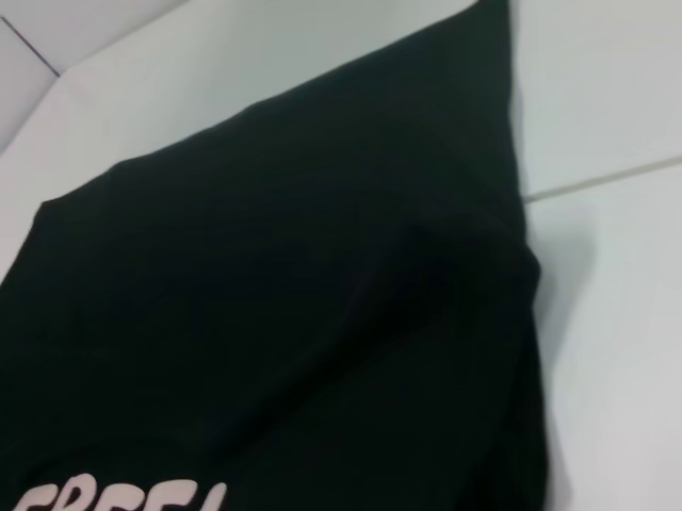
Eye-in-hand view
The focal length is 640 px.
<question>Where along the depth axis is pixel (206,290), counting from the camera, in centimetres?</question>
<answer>around 45.1cm</answer>
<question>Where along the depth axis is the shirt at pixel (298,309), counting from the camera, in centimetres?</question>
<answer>around 38.5cm</answer>
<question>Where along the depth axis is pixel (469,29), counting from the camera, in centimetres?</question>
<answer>around 48.0cm</answer>
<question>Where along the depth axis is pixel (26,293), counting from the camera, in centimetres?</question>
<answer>around 60.4cm</answer>
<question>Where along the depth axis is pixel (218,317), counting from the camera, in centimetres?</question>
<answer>around 42.3cm</answer>
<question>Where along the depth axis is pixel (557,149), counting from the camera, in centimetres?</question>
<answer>around 36.2cm</answer>
